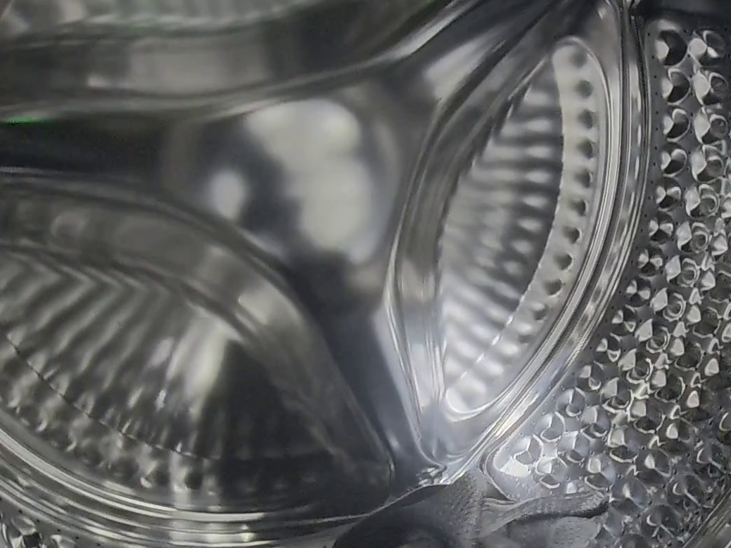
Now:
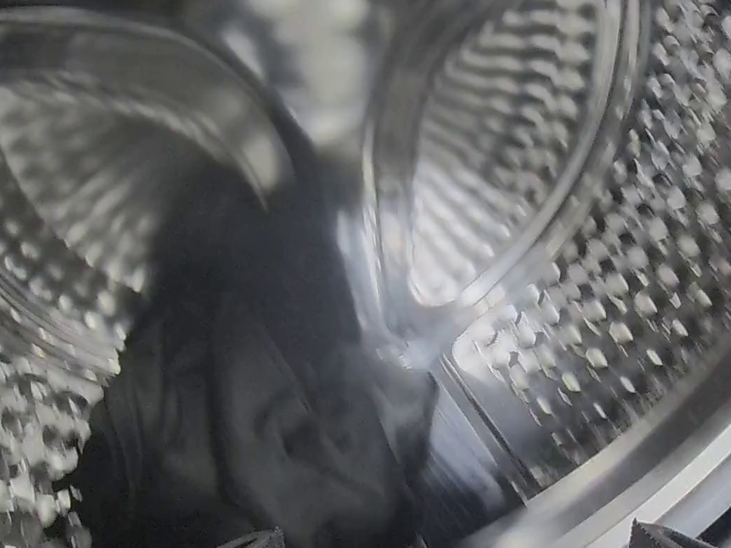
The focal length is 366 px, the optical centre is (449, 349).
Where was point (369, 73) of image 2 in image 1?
[381, 212]
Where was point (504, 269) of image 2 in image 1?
[534, 370]
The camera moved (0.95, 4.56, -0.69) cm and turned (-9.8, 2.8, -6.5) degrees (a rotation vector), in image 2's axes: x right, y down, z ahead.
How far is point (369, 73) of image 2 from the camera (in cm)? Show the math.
Same point in image 1: (381, 212)
Lens distortion: too large to triangulate
Depth by eye ≈ 15.6 cm
